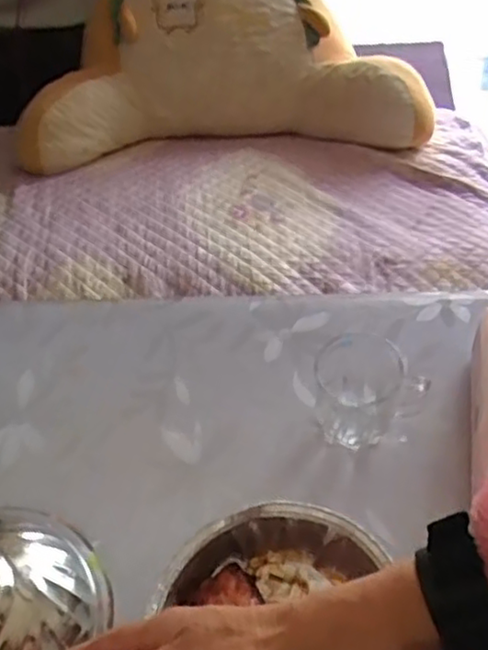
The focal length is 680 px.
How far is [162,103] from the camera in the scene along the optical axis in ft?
4.41

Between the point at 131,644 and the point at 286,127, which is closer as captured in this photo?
the point at 131,644

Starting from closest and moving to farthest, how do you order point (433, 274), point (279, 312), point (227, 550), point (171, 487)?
point (227, 550) → point (171, 487) → point (279, 312) → point (433, 274)

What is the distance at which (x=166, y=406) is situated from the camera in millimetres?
658

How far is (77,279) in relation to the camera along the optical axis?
3.603 ft

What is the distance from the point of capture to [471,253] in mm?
1097

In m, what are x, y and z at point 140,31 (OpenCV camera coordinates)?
(-0.200, -0.565, 1.282)

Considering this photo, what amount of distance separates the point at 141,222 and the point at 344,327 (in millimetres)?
562

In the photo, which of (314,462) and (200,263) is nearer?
(314,462)

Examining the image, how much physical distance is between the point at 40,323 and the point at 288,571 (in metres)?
0.36

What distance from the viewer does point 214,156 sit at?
4.303ft

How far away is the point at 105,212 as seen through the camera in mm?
1187

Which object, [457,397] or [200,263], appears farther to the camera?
[200,263]

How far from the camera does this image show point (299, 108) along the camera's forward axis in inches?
53.33

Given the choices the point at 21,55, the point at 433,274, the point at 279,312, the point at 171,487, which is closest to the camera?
the point at 171,487

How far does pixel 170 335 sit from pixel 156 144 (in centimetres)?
76.9

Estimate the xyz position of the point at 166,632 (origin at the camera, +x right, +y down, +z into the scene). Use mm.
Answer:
(-40, 159, 358)

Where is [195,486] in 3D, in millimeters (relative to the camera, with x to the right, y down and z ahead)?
(-43, 142, 606)

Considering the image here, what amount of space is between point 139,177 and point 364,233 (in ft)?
1.47

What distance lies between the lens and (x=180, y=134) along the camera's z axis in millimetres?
1387

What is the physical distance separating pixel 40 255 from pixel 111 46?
0.47m

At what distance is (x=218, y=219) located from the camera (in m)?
1.16

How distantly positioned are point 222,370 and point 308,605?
36.0 centimetres
